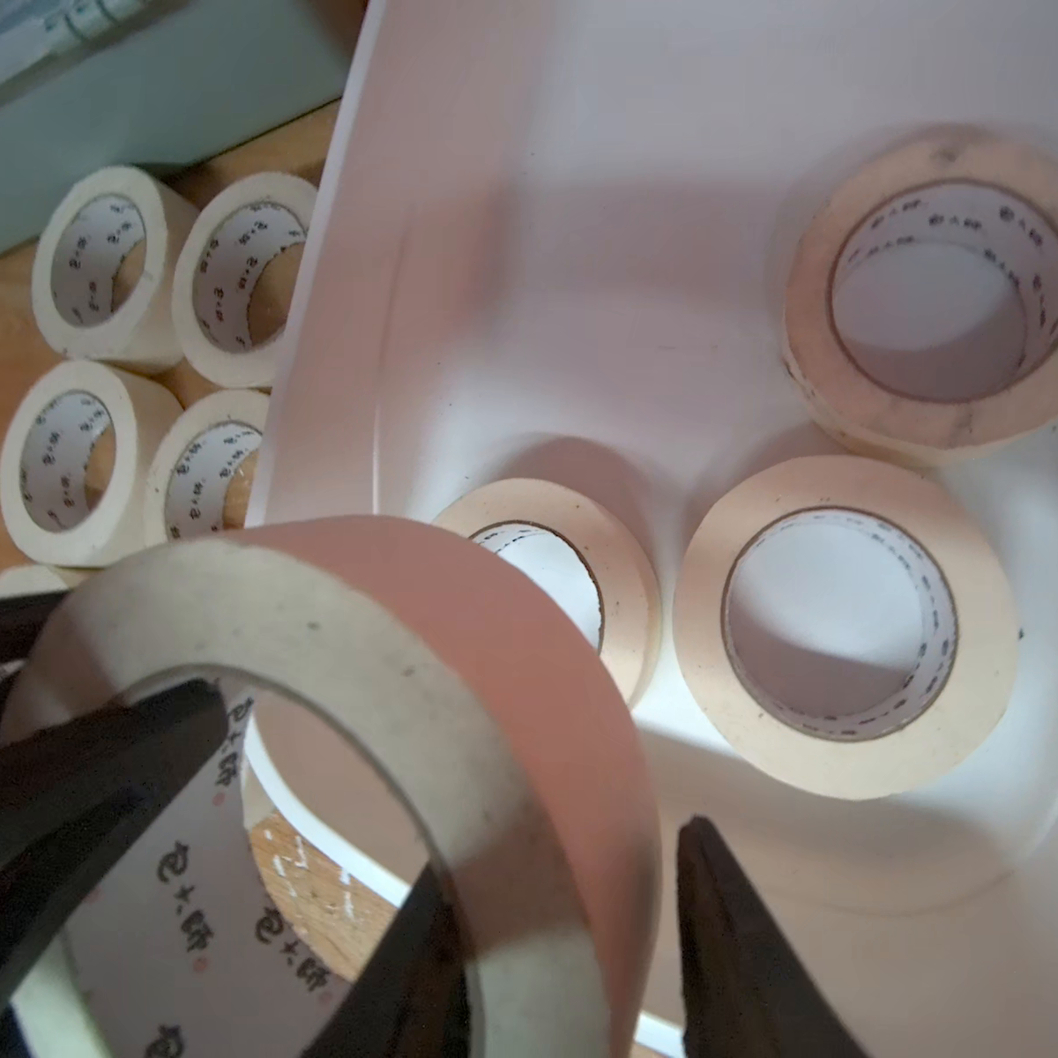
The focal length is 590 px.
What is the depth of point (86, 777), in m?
0.095
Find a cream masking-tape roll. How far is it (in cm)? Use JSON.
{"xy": [118, 211], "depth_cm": 38.7}
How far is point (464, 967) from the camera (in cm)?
7.8
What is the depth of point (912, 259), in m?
0.261
